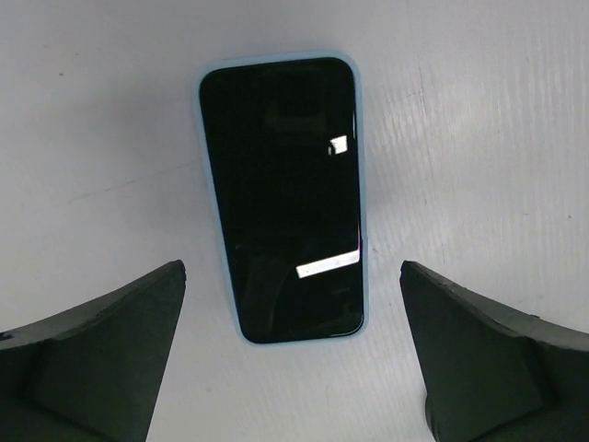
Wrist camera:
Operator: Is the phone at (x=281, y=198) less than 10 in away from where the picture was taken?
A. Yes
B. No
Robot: A
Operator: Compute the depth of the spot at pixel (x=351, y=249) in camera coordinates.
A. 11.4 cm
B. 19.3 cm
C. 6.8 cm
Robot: B
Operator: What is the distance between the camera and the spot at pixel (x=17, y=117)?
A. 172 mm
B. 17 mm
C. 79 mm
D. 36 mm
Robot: A
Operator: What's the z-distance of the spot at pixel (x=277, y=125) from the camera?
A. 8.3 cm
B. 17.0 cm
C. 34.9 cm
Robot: B
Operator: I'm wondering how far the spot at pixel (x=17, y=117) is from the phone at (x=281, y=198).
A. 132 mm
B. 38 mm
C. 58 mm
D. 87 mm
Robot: A
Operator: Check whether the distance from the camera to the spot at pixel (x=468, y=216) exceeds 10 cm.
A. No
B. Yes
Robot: B
